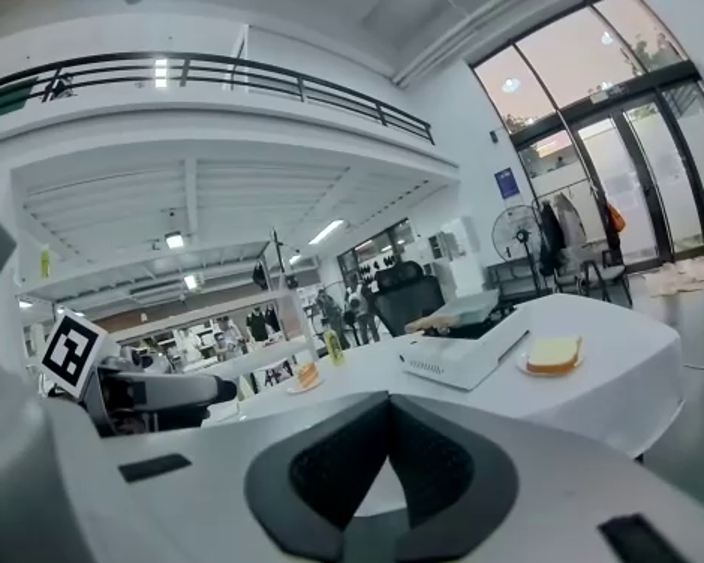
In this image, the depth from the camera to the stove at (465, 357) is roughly 1.4 ft.
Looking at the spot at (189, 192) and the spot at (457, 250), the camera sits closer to the spot at (189, 192).
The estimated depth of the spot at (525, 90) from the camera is 7.9 ft.
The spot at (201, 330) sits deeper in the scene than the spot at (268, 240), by 13.0 ft.
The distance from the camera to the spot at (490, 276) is 11.1 ft.
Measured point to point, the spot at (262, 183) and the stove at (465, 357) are 10.3 ft apart.
